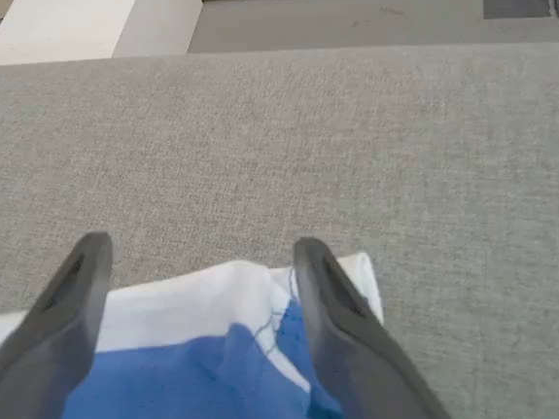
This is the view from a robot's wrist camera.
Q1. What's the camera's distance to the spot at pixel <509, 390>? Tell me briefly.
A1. The depth of the spot at pixel <509, 390> is 12.3 centimetres.

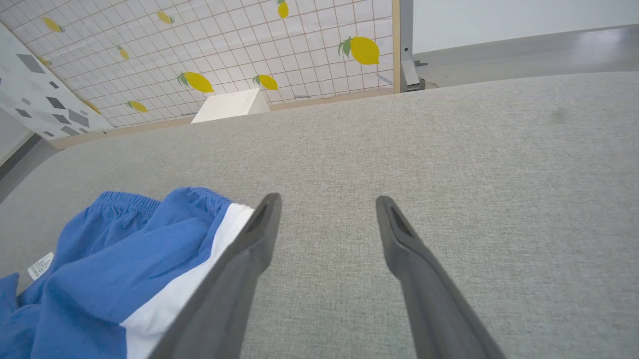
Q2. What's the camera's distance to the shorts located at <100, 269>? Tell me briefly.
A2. The depth of the shorts located at <100, 269> is 16.1 centimetres.

